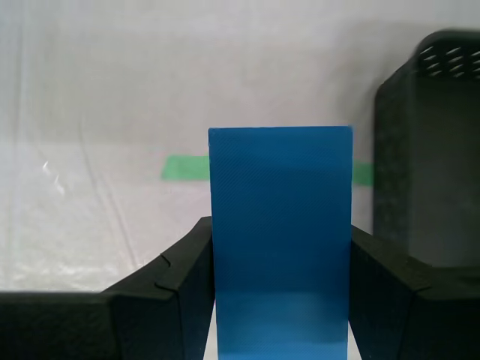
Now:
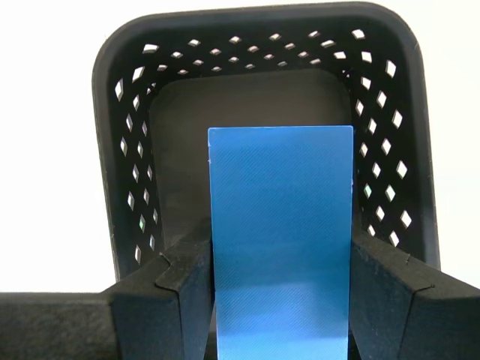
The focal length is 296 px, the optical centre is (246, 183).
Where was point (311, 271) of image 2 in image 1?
moved
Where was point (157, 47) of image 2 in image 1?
[428, 51]
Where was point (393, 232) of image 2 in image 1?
out of view
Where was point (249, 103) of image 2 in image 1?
[445, 102]
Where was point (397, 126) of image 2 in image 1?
out of view
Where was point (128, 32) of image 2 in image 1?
[431, 38]
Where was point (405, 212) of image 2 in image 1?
out of view
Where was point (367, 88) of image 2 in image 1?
out of view
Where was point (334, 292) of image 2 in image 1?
moved
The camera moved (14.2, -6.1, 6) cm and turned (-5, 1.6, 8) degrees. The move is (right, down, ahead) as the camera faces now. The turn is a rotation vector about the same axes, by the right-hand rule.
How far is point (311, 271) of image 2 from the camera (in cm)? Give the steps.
Match in image 1: it moved, so can't triangulate
Depth ≈ 8.4 cm
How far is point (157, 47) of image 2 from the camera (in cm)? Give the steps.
Match in image 1: (428, 51)
Lens distortion: small
Corrected for the turn = (428, 51) rotated by (5, -1.6, -8) degrees = (403, -4)
Shift in x = 403 - 157 = 246 px
Pixels from centre = 403 - 246 = 157 px
Depth = (focal length × move right - pixels from centre × move ahead) / shift = (296 × 14.2 - 157 × 6) / 246 = (4203.2 - 942) / 246 = 3261.2 / 246 = 13.3 cm
